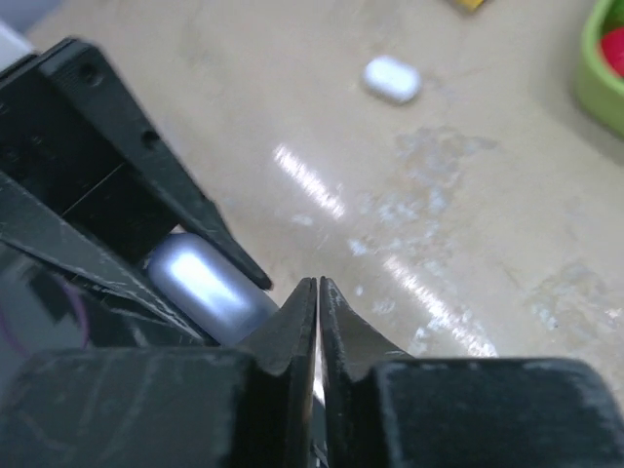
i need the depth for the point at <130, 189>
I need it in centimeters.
18.7 centimeters

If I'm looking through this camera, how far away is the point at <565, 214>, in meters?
0.408 meters

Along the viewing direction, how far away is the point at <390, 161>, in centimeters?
44.0 centimeters

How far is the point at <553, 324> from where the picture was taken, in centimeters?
38.7 centimeters

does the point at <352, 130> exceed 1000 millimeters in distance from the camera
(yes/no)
no

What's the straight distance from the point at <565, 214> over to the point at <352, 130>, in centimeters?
25.1 centimeters

